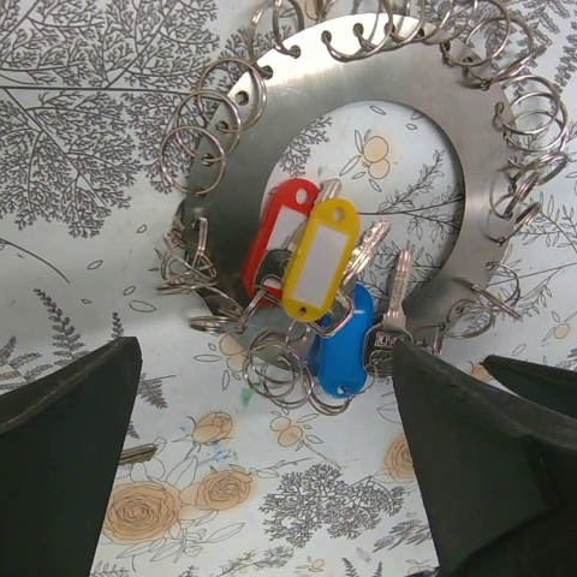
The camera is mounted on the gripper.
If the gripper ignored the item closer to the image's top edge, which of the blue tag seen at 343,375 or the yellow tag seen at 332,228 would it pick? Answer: the blue tag
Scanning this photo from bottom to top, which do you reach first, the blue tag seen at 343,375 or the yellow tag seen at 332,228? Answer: the blue tag
